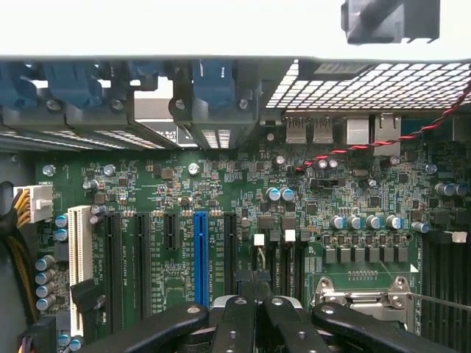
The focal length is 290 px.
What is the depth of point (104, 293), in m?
0.205
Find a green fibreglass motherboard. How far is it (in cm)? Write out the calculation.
Position in the image: (163, 202)
Edge pixels: (92, 244), (452, 222)
Size in the image = sqrt((452 - 92)^2 + (244 - 222)^2) = 361 px
Real size: about 26.1 cm
Distance = focal length * real size / size in the image = 290 * 26.1 / 361 = 21.0 cm
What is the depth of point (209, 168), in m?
0.206
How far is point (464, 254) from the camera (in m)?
0.210
